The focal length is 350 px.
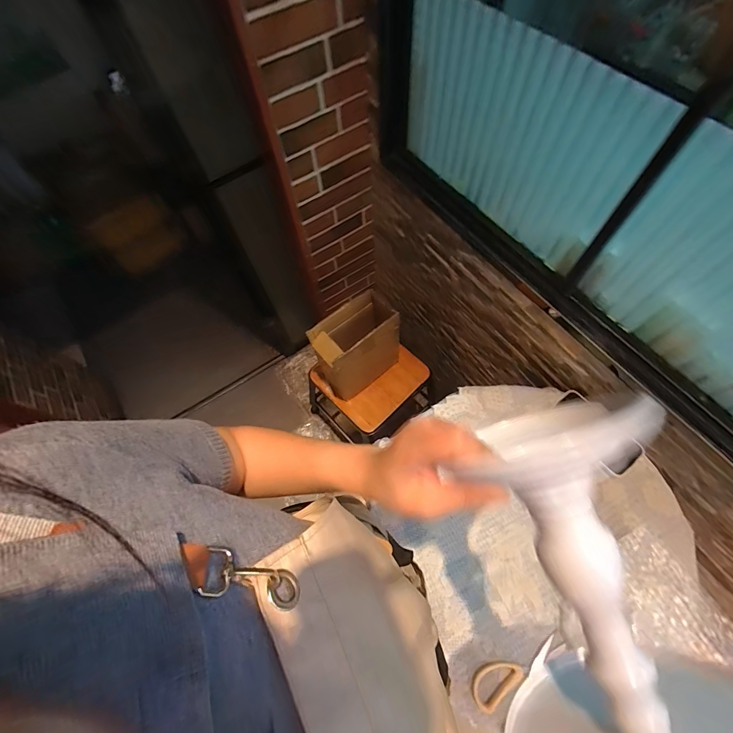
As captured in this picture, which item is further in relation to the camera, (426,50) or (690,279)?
(426,50)

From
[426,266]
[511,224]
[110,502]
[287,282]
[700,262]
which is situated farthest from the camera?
[287,282]

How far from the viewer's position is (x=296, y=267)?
198.0 centimetres

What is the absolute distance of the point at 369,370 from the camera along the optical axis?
3.432 ft

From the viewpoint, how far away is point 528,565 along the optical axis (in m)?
0.598

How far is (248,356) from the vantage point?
2009 mm

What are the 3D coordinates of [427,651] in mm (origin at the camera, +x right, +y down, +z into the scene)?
(47, 223, 275)

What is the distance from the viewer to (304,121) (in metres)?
0.739

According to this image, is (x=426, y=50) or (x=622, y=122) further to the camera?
(x=426, y=50)

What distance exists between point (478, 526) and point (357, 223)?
2.846 ft

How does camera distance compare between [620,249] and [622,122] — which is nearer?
[622,122]

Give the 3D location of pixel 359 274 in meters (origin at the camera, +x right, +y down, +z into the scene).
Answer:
(-0.027, -0.328, 1.259)

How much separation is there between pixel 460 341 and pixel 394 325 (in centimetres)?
25.1

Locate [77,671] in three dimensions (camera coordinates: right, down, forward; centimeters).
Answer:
(-10.5, 11.1, 12.8)

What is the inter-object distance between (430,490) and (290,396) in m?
1.349

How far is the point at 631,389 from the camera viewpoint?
24.17 inches

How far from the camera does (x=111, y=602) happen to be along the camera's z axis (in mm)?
146

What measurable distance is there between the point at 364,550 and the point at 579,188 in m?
0.610

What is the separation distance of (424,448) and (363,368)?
807mm

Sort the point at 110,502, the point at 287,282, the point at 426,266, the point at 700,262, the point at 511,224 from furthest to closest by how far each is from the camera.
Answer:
1. the point at 287,282
2. the point at 426,266
3. the point at 511,224
4. the point at 700,262
5. the point at 110,502

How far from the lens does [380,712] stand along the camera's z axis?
205 millimetres

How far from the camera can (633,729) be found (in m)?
0.232

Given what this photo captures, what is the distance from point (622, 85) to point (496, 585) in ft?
2.425
